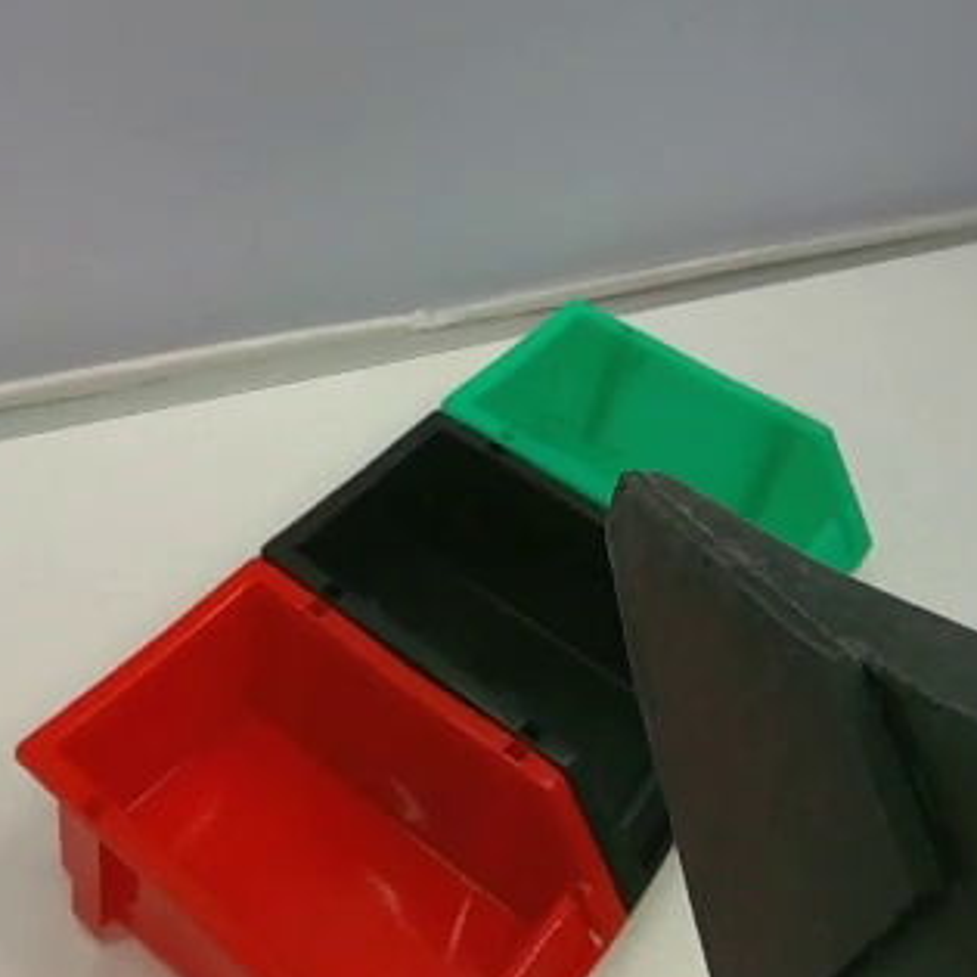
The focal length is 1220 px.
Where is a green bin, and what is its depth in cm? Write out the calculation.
Pixel: (597, 404)
Opposite edges: (503, 357), (871, 545)
Size in pixels = √((871 − 503)² + (545 − 357)²) = 413 px
Actual size ≈ 19.1 cm
Distance from the camera = focal length × actual size ÷ size in pixels = 1220 × 19.1 ÷ 413 = 56.4 cm
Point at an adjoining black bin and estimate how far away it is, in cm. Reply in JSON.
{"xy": [457, 553], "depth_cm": 56.0}
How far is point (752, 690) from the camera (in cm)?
10.4
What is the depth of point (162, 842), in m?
0.45
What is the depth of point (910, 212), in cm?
88.1
